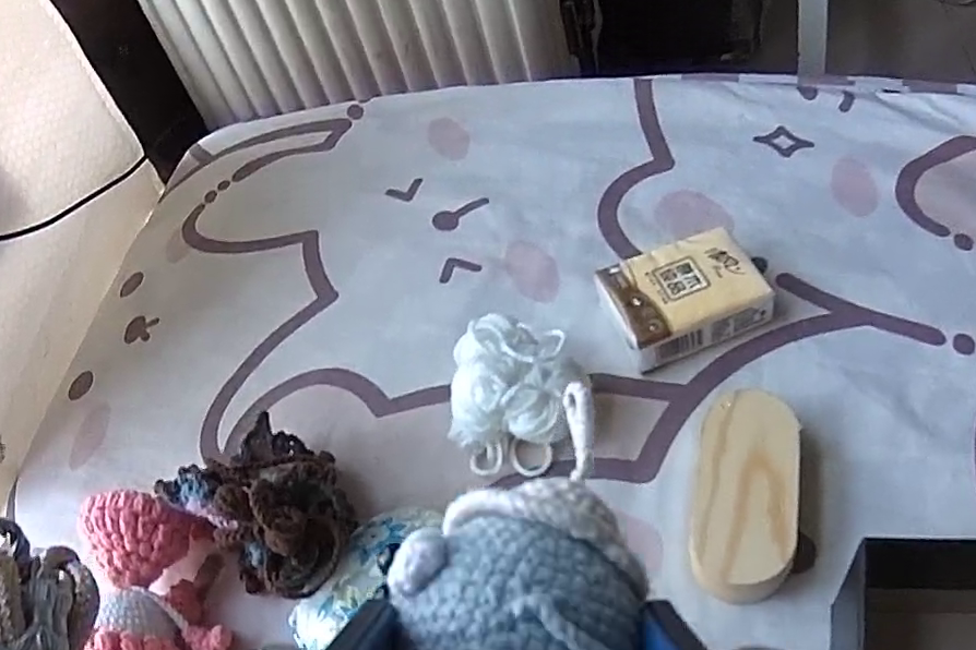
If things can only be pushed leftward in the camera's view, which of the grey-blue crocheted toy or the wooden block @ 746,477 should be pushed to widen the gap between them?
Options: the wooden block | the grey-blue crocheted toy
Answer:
the grey-blue crocheted toy
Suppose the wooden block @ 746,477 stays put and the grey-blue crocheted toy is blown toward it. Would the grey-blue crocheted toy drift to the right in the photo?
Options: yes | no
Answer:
yes
